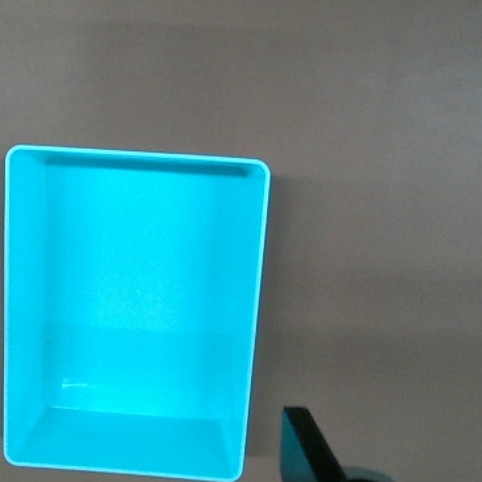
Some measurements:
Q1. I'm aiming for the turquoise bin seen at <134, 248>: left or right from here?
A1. left

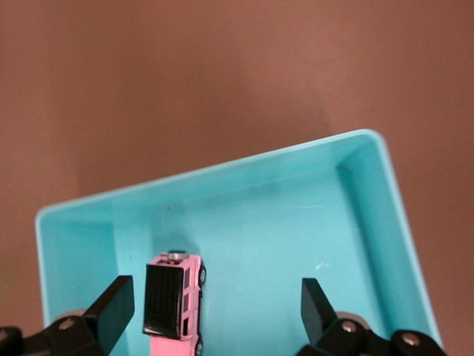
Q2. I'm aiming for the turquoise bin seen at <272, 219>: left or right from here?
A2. right

